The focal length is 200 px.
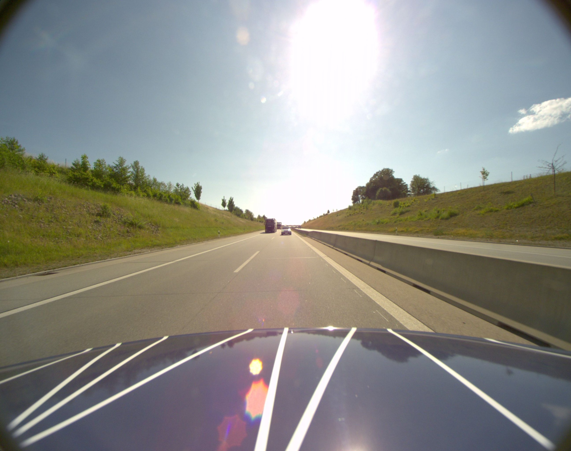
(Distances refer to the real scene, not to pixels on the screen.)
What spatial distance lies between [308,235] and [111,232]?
71.3 feet

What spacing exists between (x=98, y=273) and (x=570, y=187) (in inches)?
1507

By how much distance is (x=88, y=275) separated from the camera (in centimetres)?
772

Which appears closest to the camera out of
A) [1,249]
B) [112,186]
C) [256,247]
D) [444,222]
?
[1,249]

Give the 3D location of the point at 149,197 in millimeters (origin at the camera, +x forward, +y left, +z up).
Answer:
(32244, 22050, 4818)

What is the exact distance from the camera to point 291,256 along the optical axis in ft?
35.5

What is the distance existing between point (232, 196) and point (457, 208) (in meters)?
64.0

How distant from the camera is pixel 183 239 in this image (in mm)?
21984

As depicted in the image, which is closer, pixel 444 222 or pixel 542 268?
pixel 542 268

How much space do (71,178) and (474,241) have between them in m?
39.3

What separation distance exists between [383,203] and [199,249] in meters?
76.4

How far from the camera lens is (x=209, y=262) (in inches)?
392

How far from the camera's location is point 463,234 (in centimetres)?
2093

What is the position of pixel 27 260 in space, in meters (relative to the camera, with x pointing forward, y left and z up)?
(8.72, 11.25, -1.44)

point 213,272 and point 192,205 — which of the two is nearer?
point 213,272

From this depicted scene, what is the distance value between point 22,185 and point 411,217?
48241mm

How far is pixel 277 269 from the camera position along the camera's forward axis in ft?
25.7

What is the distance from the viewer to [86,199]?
1989 cm

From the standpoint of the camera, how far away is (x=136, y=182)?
3432cm

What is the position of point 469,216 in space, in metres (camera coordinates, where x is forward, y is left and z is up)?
(25.15, -22.89, 1.46)

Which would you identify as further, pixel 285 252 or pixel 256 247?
pixel 256 247

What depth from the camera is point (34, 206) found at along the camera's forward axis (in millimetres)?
13547

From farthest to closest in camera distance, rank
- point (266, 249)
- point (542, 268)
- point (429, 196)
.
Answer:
point (429, 196) > point (266, 249) > point (542, 268)
